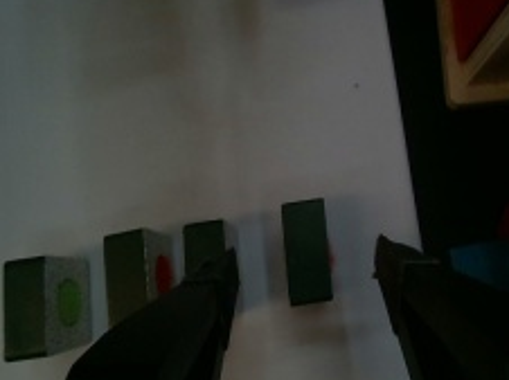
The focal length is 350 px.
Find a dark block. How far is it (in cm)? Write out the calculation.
Pixel: (307, 250)
Endpoints: (287, 254), (327, 250)
Apparent size = sqrt((327 - 287)^2 + (254 - 250)^2) = 40 px
Physical size ≈ 1.9 cm
Distance = focal length * physical size / apparent size = 350 * 1.9 / 40 = 16.6 cm
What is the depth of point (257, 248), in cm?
19.9
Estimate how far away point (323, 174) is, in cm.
20.1
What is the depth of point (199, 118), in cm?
20.5
